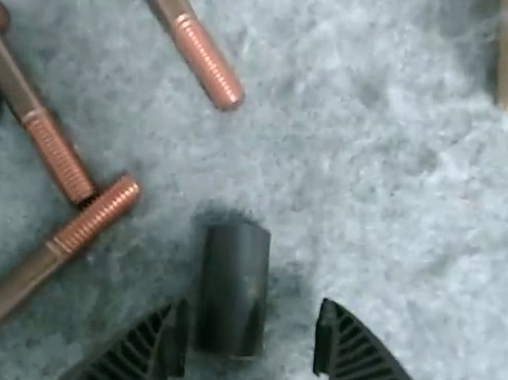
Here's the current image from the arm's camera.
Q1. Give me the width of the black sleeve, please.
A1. About 0.7 in.

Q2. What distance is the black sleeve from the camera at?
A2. About 4.7 in.

